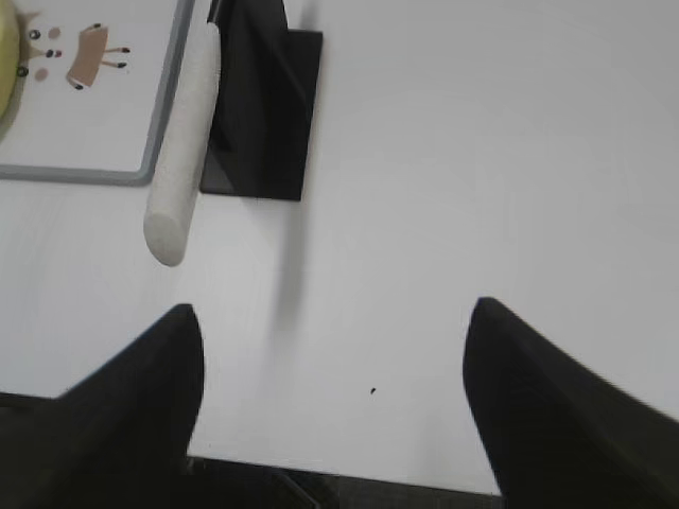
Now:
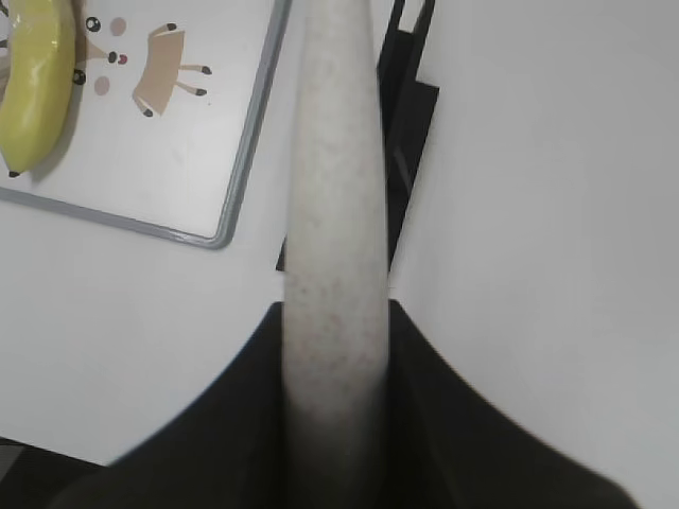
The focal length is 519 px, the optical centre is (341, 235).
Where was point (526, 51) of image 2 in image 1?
out of view
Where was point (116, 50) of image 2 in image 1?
[52, 48]
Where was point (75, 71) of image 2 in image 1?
[19, 67]
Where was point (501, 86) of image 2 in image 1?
[373, 23]
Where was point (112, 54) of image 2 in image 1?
[50, 51]
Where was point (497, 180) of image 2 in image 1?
[383, 91]
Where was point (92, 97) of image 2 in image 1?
[33, 83]
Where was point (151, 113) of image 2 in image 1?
[81, 87]
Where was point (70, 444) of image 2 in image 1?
[7, 382]
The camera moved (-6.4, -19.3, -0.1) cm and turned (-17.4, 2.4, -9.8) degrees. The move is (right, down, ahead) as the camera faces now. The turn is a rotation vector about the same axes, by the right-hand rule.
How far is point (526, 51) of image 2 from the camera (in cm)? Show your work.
Same point in image 1: out of view, so can't triangulate
Depth ≈ 37.7 cm
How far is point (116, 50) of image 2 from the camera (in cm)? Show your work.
Same point in image 1: (52, 48)
Lens distortion: small
With the camera's turn undone = (52, 48) rotated by (17.4, -2.4, 9.8) degrees = (20, -232)
Parallax in y = -232 - 50 = -282 px
Pixels from centre = -232 - 235 = -467 px
Depth = (focal length × move down - pixels from centre × move ahead) / parallax = (519 × (-19.3) - (-467) × (-0.1)) / (-282) = (-10016.7 - 46.7) / (-282) = -10063.4 / (-282) = 35.7 cm
